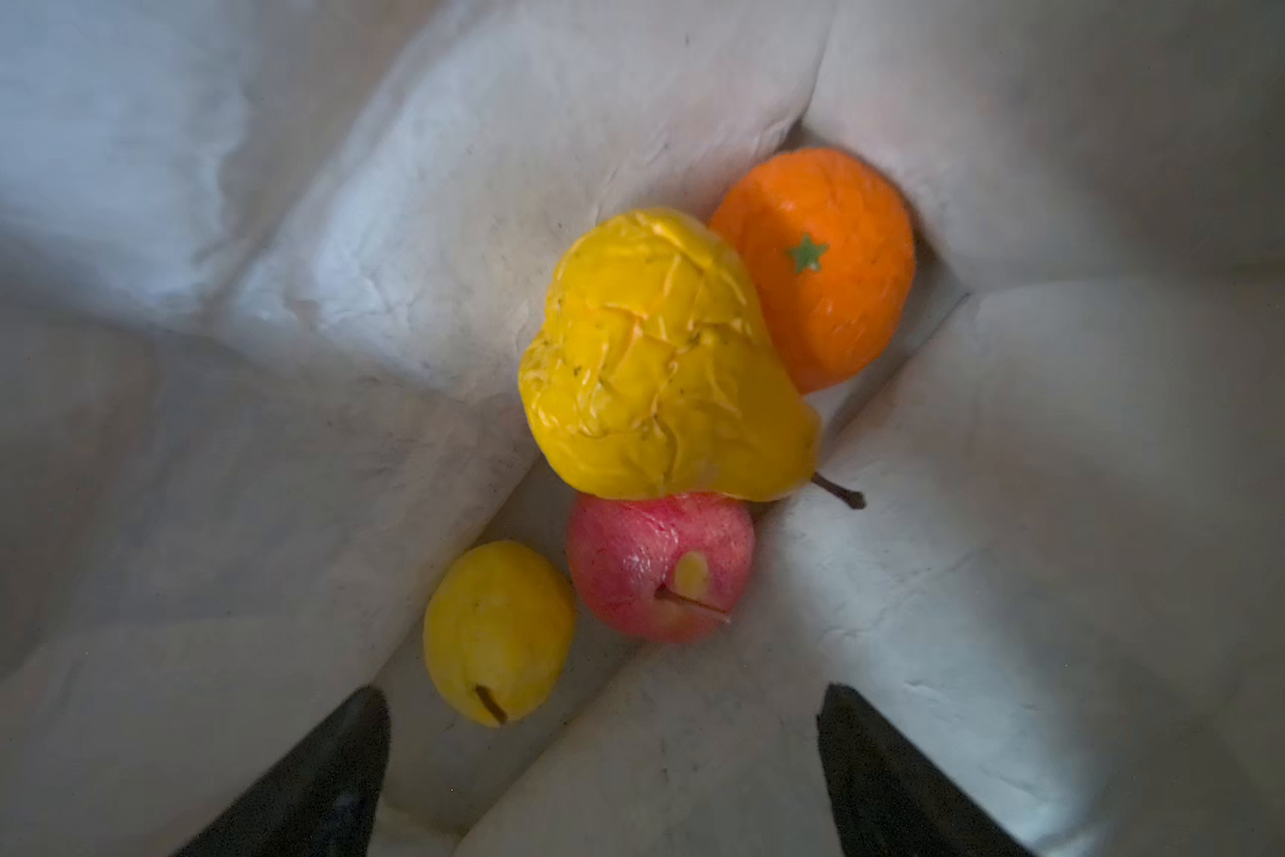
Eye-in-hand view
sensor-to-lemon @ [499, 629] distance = 0.164 meters
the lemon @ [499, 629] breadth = 0.052 meters
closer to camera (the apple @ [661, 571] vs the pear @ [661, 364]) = The pear
